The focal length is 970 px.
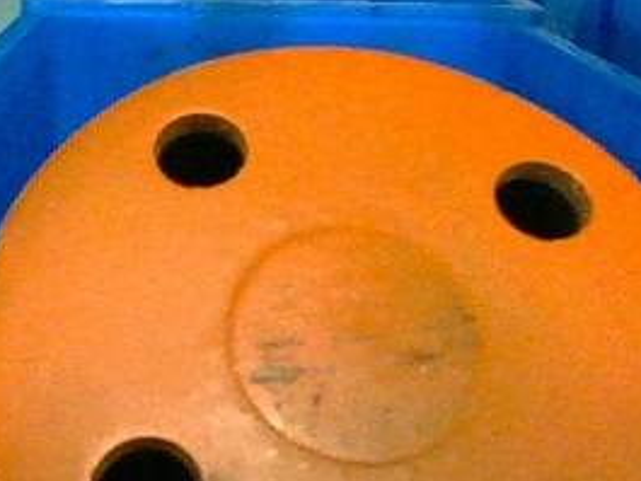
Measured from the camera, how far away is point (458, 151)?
71mm

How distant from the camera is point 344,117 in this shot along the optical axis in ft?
0.23

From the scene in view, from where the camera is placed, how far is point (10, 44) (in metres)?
0.51

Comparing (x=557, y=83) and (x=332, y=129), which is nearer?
(x=332, y=129)

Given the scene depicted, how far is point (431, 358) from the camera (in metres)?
0.07

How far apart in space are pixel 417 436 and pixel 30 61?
0.53m

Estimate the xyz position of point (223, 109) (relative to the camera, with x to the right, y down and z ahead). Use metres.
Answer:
(-0.007, -0.009, 0.070)

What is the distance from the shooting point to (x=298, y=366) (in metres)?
0.07

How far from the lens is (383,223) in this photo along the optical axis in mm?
69

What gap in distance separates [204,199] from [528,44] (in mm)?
590

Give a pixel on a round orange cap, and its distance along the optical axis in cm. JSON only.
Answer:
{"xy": [361, 412], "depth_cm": 6.8}

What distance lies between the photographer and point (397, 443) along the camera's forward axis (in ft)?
0.23

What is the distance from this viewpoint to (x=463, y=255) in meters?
0.07

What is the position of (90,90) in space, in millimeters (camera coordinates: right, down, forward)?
(-152, -99, 630)

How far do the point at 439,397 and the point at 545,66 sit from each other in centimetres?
55.9
